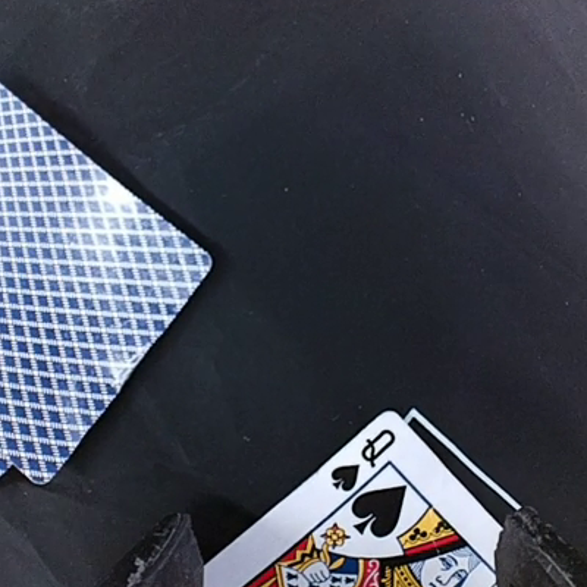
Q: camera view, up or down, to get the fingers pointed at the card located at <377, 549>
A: Down
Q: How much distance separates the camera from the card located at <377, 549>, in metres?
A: 0.102 meters
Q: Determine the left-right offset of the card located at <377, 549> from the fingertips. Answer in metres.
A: Right by 0.006 meters
